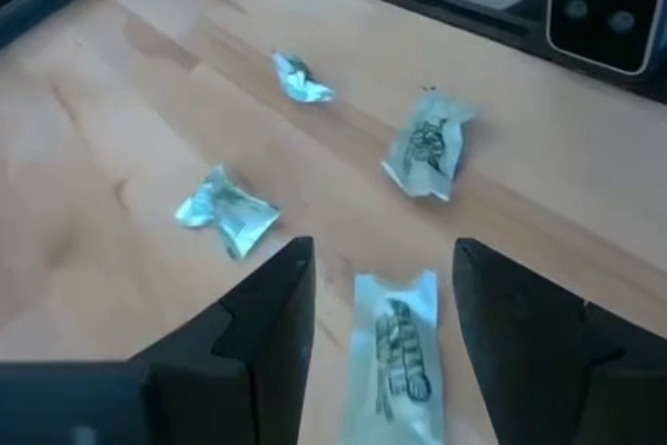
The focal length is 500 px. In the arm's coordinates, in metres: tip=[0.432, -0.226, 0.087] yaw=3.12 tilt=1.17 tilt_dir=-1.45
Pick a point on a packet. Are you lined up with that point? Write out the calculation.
Packet: pixel (399, 344)
Spot straight below the gripper: (438, 376)
Error right in the image ≈ -0.010 m
Error up in the image ≈ 0.011 m
Image right, in the arm's axes = (cos(yaw), sin(yaw)) = (cos(3.12), sin(3.12)) = (-1.000, 0.022)
Image up, in the arm's axes = (-sin(yaw), cos(yaw)) = (-0.022, -1.000)
Move = error right × image right + error up × image up = -0.010 × (-1.000, 0.022) + 0.011 × (-0.022, -1.000) = (0.010, -0.011) m
Goal = tip + move = (0.432, -0.226) + (0.010, -0.011) = (0.442, -0.237) m
Length of the move = √(0.010² + (-0.011)²) = 0.015 m
Lined up (within 0.02 m)? 0.015 < 0.02, so yes
